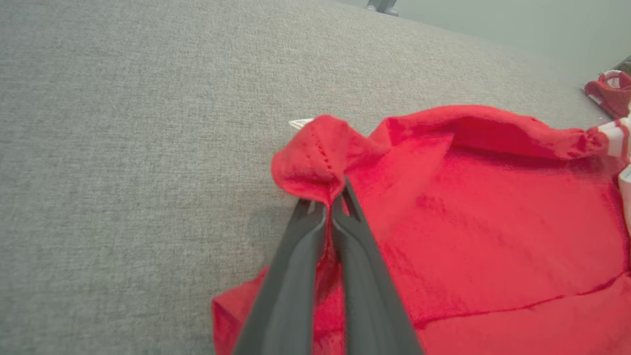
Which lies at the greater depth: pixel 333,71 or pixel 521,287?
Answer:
Pixel 333,71
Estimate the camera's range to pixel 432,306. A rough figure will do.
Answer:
0.13 m
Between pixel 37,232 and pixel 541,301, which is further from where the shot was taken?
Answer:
Pixel 541,301
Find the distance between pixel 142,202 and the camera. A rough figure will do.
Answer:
0.12 m
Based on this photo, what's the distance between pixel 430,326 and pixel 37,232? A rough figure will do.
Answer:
0.17 m
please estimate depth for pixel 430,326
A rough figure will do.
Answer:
0.12 m
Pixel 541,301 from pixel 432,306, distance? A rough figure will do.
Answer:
0.08 m
